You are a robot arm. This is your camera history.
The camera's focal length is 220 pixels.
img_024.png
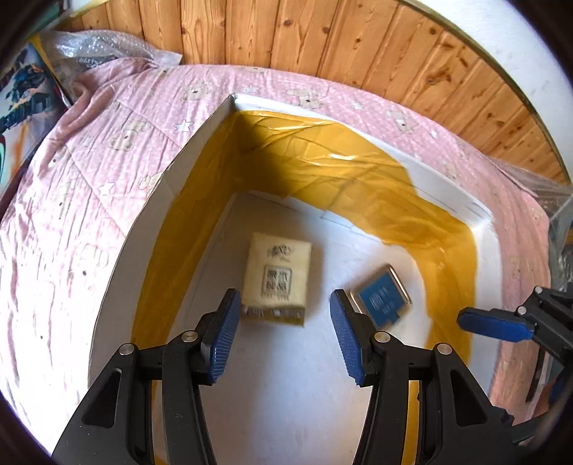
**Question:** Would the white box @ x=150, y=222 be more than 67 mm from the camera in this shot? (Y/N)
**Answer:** Y

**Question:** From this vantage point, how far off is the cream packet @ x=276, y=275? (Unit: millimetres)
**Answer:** 175

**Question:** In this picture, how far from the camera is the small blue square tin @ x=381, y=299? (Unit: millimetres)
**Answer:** 157

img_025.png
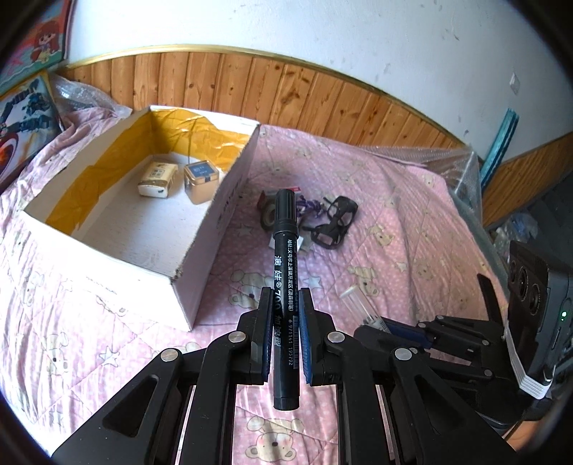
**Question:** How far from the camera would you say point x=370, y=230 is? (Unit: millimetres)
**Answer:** 417

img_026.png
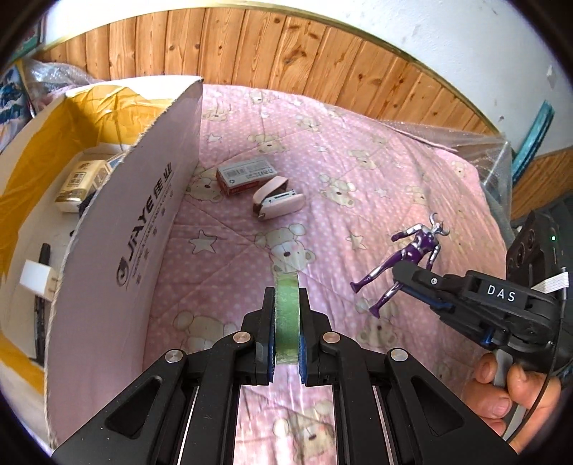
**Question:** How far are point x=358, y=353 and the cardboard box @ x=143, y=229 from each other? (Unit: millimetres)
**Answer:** 150

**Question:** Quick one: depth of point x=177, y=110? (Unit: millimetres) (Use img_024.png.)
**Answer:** 256

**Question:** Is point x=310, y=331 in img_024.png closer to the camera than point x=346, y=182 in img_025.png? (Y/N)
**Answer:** Y

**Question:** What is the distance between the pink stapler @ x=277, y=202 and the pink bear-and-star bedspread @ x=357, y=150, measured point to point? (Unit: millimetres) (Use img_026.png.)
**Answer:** 249

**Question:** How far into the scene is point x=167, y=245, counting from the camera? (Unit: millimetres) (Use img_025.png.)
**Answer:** 272

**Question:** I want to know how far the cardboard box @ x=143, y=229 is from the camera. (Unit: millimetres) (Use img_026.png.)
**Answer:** 134

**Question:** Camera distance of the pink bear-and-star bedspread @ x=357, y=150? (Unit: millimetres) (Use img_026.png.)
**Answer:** 392

